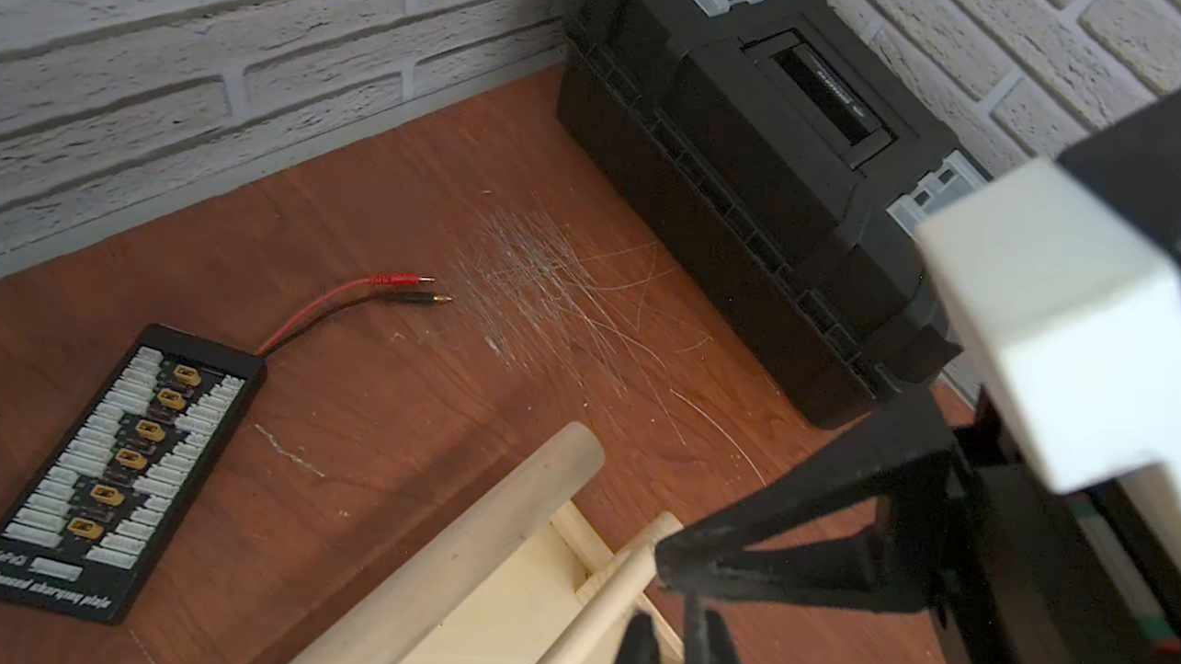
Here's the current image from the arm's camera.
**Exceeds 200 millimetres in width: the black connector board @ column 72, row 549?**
No

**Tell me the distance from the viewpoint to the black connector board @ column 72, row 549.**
31.5 centimetres, roughly.

